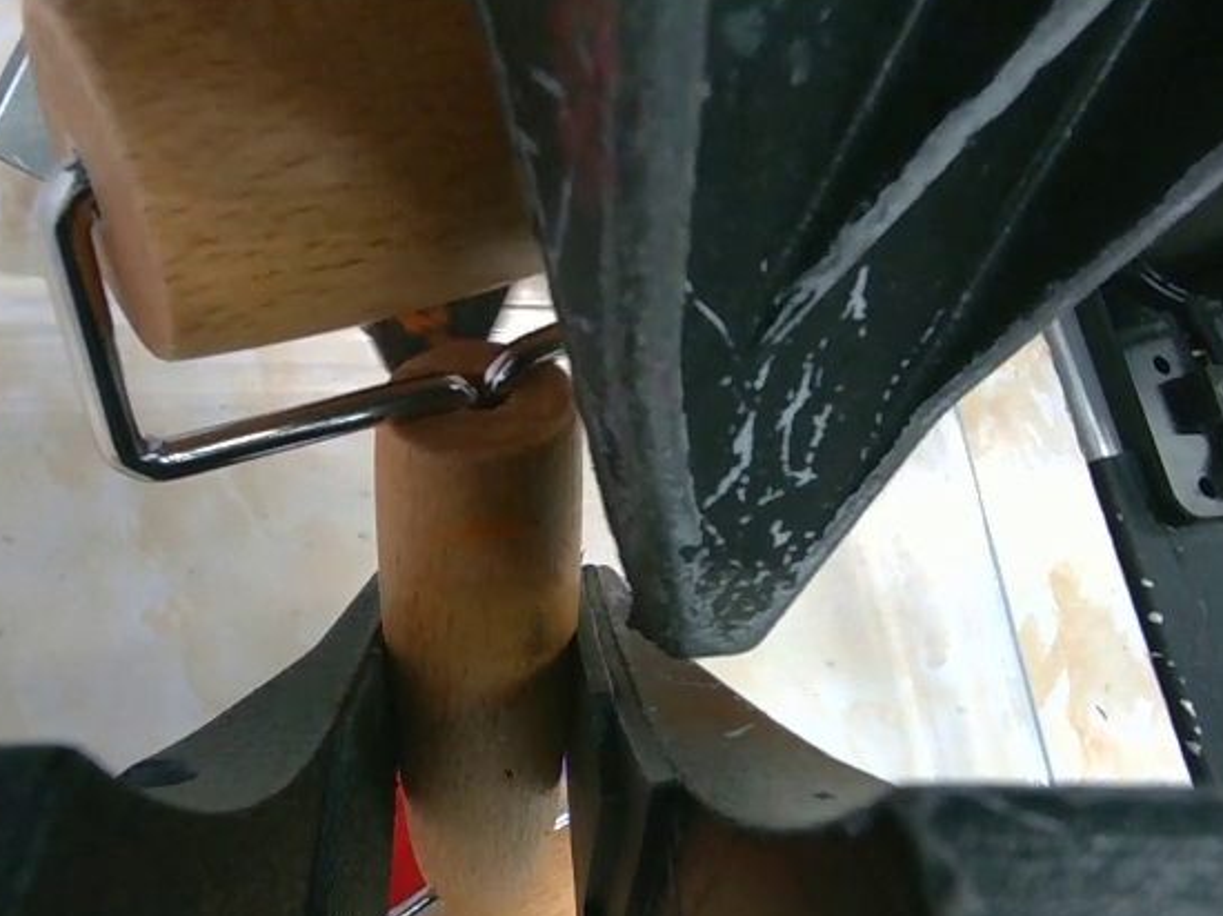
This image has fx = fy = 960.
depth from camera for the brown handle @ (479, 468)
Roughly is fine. 10 centimetres
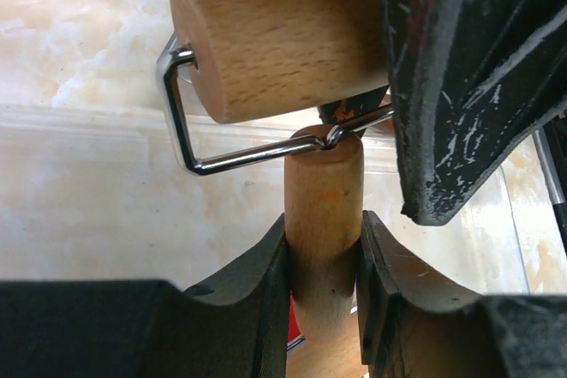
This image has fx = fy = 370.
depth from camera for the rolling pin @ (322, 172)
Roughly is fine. 10 centimetres
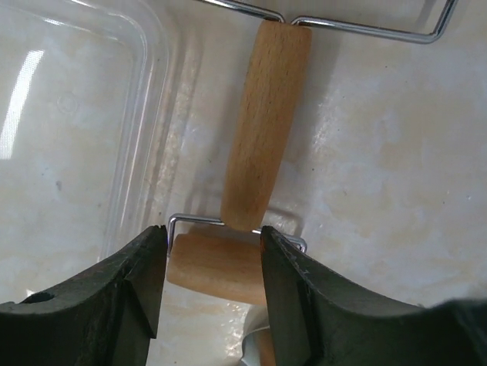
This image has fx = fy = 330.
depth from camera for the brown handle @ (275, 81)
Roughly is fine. 13 centimetres
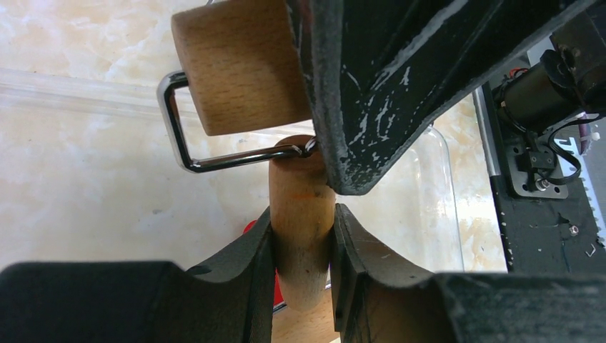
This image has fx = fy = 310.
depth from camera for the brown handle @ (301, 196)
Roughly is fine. 10 centimetres
